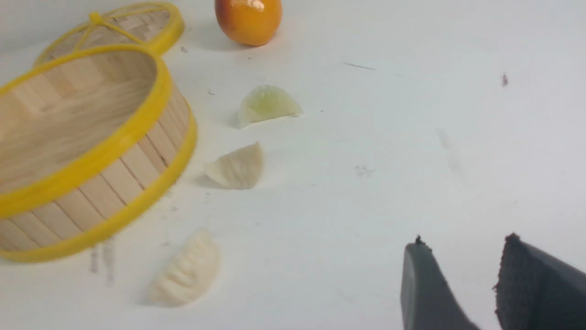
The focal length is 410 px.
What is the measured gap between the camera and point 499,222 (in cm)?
25.6

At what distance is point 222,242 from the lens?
30.4cm

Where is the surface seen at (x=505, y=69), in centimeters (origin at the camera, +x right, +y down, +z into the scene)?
(17.6, -8.9, 36.0)

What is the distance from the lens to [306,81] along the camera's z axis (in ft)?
1.393

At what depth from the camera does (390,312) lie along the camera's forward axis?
234 millimetres

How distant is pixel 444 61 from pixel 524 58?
0.067m

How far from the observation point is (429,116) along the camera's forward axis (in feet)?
1.120

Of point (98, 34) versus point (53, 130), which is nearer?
point (53, 130)

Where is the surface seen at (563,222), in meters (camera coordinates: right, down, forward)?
(0.154, 0.029, 0.246)

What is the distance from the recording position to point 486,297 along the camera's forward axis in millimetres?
226

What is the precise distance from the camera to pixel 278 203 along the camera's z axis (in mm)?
316

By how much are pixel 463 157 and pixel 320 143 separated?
0.375 ft

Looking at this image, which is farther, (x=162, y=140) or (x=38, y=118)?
(x=38, y=118)

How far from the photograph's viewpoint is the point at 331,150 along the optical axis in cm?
34.2

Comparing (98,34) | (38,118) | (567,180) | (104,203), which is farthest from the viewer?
(98,34)

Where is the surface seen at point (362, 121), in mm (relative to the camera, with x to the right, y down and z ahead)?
(52, -44, 358)

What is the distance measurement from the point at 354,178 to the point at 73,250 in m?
0.230

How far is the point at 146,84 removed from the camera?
437mm

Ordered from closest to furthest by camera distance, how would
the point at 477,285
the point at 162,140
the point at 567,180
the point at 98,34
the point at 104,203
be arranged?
the point at 477,285, the point at 567,180, the point at 104,203, the point at 162,140, the point at 98,34

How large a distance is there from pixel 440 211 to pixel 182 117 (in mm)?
239

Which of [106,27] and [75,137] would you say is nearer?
[75,137]

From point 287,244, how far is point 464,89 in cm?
20.2

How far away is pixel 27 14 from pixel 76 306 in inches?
23.75
